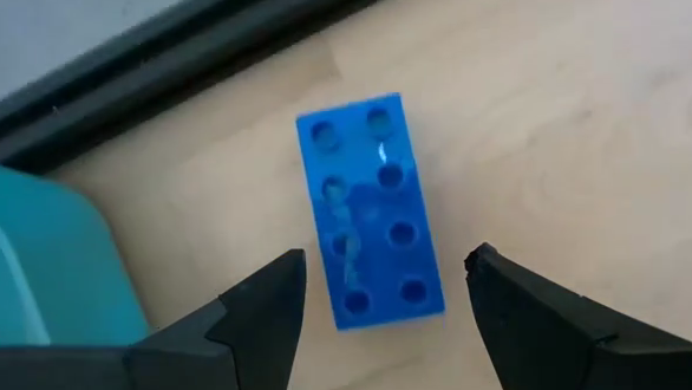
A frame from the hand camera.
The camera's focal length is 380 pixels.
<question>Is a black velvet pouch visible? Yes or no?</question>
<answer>No.</answer>
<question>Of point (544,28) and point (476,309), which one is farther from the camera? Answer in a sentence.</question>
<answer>Of point (476,309) and point (544,28), the more distant from the viewpoint is point (544,28).</answer>
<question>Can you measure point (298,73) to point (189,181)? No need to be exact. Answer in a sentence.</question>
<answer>A string stretched from point (298,73) to point (189,181) would measure 6 cm.</answer>
